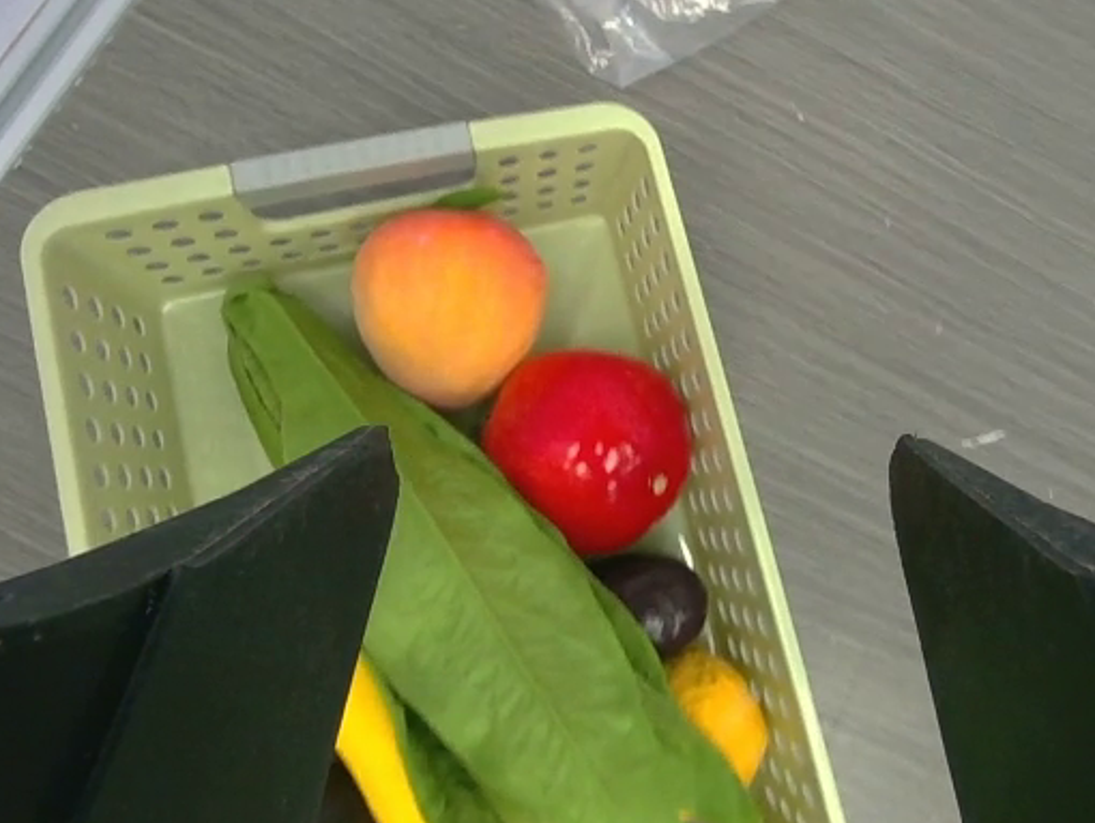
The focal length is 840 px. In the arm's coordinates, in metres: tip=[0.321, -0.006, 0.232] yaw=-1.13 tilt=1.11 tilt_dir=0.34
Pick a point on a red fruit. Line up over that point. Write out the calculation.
Red fruit: pixel (589, 432)
Spot straight below the gripper: (559, 495)
Error right in the image ≈ 0.009 m
Error up in the image ≈ 0.021 m
Image right, in the arm's axes = (cos(yaw), sin(yaw)) = (cos(-1.13), sin(-1.13)) = (0.427, -0.904)
Image up, in the arm's axes = (-sin(yaw), cos(yaw)) = (0.904, 0.427)
Move = error right × image right + error up × image up = 0.009 × (0.427, -0.904) + 0.021 × (0.904, 0.427) = (0.023, 0.001) m
Goal = tip + move = (0.321, -0.006) + (0.023, 0.001) = (0.344, -0.005) m
Length of the move = √(0.023² + 0.001²) = 0.023 m
Lined up before moving (within 0.02 m)? 0.023 ≥ 0.02, so no
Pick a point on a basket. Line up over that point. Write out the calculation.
Basket: pixel (129, 265)
Spot straight below the gripper: (559, 495)
Error right in the image ≈ -0.153 m
Error up in the image ≈ 0.079 m
Image right, in the arm's axes = (cos(yaw), sin(yaw)) = (cos(-1.13), sin(-1.13)) = (0.427, -0.904)
Image up, in the arm's axes = (-sin(yaw), cos(yaw)) = (0.904, 0.427)
Move = error right × image right + error up × image up = -0.153 × (0.427, -0.904) + 0.079 × (0.904, 0.427) = (0.006, 0.172) m
Goal = tip + move = (0.321, -0.006) + (0.006, 0.172) = (0.327, 0.166) m
Length of the move = √(0.006² + 0.172²) = 0.172 m
Lined up before moving (within 0.02 m)? 0.172 ≥ 0.02, so no
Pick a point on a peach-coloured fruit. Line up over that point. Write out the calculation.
Peach-coloured fruit: pixel (449, 282)
Spot straight below the gripper: (559, 495)
Error right in the image ≈ -0.040 m
Error up in the image ≈ 0.072 m
Image right, in the arm's axes = (cos(yaw), sin(yaw)) = (cos(-1.13), sin(-1.13)) = (0.427, -0.904)
Image up, in the arm's axes = (-sin(yaw), cos(yaw)) = (0.904, 0.427)
Move = error right × image right + error up × image up = -0.040 × (0.427, -0.904) + 0.072 × (0.904, 0.427) = (0.048, 0.067) m
Goal = tip + move = (0.321, -0.006) + (0.048, 0.067) = (0.369, 0.061) m
Length of the move = √(0.048² + 0.067²) = 0.082 m
Lined up before moving (within 0.02 m)? 0.082 ≥ 0.02, so no
